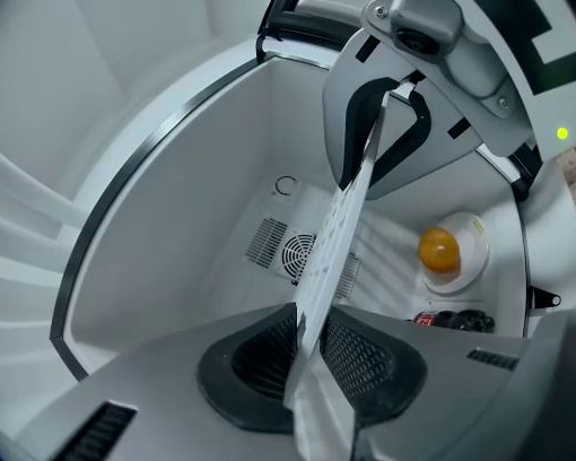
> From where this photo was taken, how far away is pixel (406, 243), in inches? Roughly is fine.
Maybe 10 inches.
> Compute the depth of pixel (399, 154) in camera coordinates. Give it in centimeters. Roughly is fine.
Its depth is about 9 centimeters.
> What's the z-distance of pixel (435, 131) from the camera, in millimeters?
About 64 millimeters from the camera.
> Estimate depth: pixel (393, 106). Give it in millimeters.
Somewhere near 142 millimeters.
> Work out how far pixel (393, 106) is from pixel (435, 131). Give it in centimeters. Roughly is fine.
approx 12 centimeters
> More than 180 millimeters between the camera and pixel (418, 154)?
no
